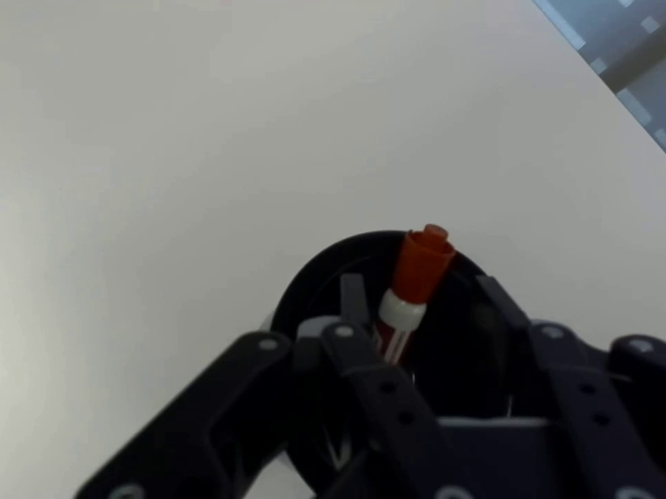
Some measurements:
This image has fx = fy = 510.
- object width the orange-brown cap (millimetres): 17
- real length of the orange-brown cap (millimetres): 29
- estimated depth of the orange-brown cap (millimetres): 173
